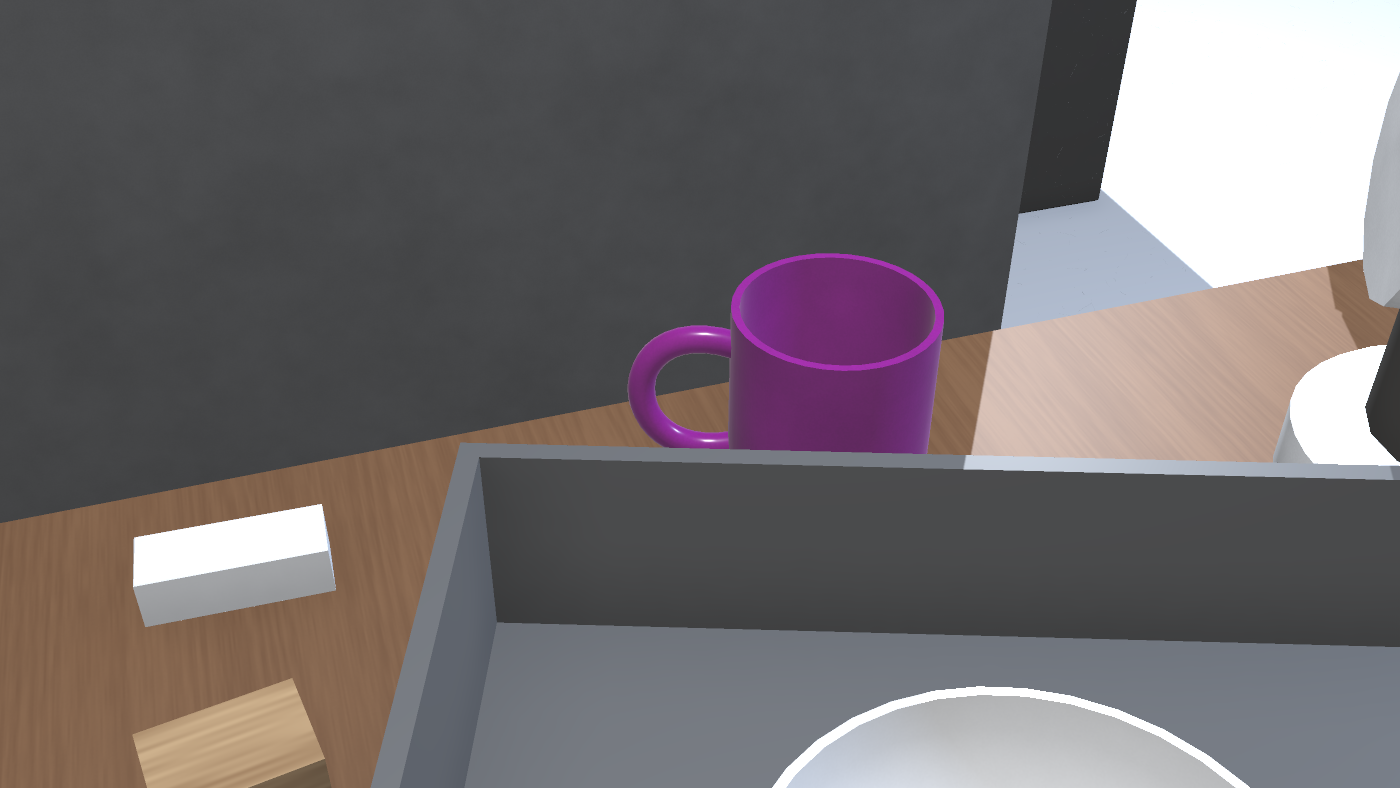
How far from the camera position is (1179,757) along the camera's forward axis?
38.6 cm

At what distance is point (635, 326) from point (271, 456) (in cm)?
25.8

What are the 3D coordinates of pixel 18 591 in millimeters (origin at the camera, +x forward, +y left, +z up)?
(507, 237, -69)

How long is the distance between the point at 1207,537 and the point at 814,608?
127 mm

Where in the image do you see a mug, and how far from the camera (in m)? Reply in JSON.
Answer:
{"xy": [815, 328], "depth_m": 0.552}

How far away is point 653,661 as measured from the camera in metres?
0.479

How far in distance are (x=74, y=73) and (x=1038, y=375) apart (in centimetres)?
53.5

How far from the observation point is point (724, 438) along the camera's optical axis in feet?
1.769

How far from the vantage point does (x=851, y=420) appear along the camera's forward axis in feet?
1.605

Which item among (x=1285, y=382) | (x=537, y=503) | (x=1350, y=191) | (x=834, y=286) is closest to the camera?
(x=537, y=503)

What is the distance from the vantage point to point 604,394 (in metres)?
1.027

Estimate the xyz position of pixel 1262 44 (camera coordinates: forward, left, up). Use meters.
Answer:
(2.836, -1.093, 0.679)

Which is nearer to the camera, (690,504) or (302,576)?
(690,504)

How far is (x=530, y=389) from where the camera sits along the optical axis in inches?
39.54

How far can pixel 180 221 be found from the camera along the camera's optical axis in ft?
2.798

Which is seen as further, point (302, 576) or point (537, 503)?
point (302, 576)

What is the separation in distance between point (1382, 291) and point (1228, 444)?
113mm

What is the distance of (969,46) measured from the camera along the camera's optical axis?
3.144ft
